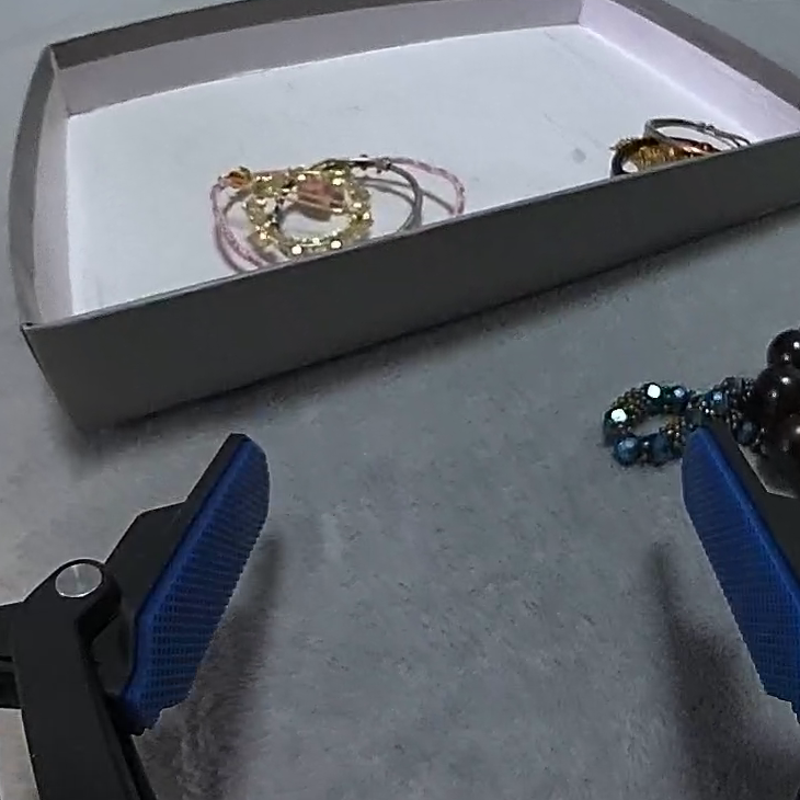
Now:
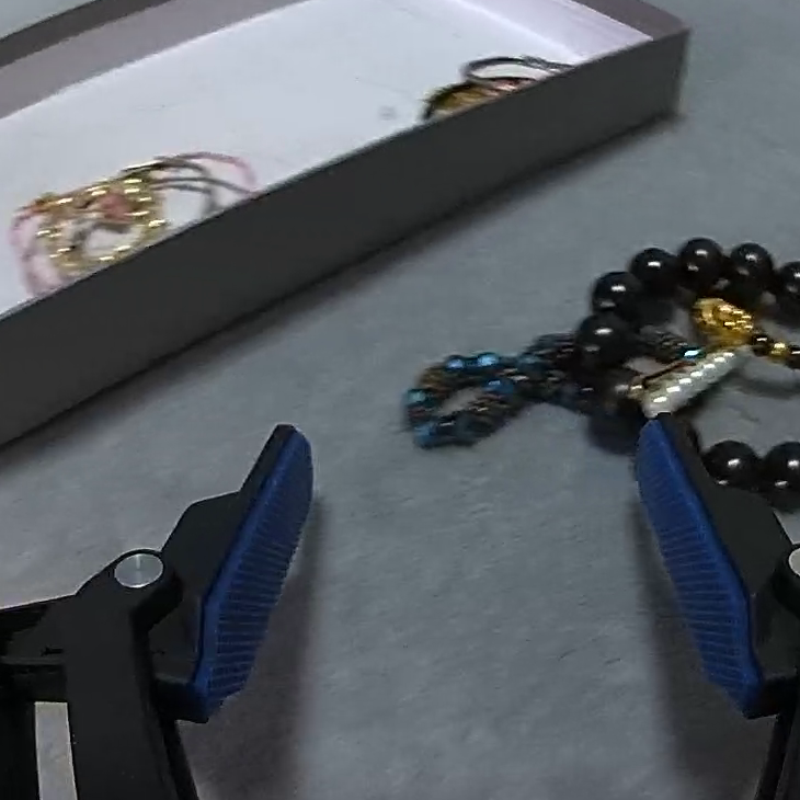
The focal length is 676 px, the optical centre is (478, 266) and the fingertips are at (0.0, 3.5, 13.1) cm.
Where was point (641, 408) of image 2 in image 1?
out of view
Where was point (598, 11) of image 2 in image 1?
[770, 91]
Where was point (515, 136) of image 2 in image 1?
[698, 198]
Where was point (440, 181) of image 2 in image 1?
[631, 228]
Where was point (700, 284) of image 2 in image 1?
out of view
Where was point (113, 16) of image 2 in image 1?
[298, 13]
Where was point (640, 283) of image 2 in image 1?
out of view
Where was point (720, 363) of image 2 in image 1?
out of view
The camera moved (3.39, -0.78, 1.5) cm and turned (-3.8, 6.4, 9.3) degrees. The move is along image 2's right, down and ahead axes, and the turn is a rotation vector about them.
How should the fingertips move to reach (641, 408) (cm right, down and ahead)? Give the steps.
In image 1: out of view, so can't triangulate
Estimated depth ≈ 13.5 cm
Right of the camera ≈ 3.4 cm
Down from the camera ≈ 2.9 cm
Offset = (right, down, depth) − fingertips = (3.4, 2.9, 13.5) − (0.0, 3.5, 13.1) = (3.4, -0.6, 0.4) cm
Between the fingers? maybe
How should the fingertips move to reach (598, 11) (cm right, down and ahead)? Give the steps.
In image 1: (770, 91)
Lens distortion: too large to triangulate
Estimated depth ≈ 26.9 cm
Right of the camera ≈ 5.1 cm
Down from the camera ≈ -10.8 cm
Offset = (right, down, depth) − fingertips = (5.1, -10.8, 26.9) − (0.0, 3.5, 13.1) = (5.1, -14.3, 13.8) cm
Between the fingers? no
